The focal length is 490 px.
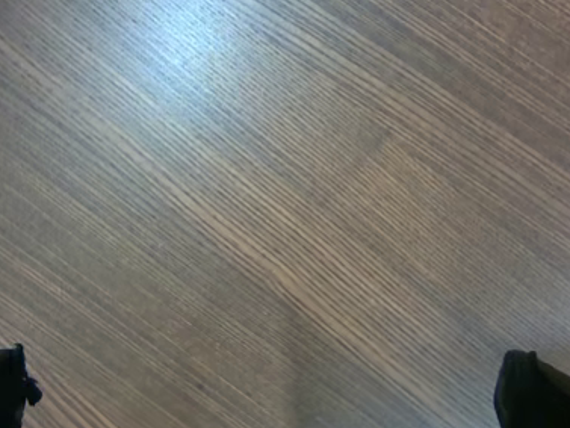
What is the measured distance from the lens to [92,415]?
28.0cm

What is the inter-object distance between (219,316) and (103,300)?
0.067 meters

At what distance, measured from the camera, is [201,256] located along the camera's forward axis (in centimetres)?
26.4

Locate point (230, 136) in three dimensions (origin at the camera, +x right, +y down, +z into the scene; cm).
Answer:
(-2.9, -4.1, 25.6)

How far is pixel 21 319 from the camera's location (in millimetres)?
277

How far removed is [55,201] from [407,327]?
0.203 meters

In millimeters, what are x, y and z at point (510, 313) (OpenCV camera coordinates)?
(115, 51, 257)

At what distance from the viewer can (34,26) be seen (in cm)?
25.7

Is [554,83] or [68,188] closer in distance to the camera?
[554,83]

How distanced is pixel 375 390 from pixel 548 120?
6.45 inches

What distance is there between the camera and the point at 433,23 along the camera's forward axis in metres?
0.244

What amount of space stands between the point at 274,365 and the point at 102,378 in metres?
0.100

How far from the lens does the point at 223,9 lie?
25.0cm

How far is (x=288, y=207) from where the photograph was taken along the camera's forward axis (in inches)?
10.18

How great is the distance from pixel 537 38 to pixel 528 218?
0.089m

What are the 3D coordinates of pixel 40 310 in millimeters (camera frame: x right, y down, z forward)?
(-140, 55, 275)

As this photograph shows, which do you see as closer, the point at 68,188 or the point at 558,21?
the point at 558,21

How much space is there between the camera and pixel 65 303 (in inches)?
10.76

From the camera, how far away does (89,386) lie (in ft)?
0.912

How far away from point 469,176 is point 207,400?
184mm
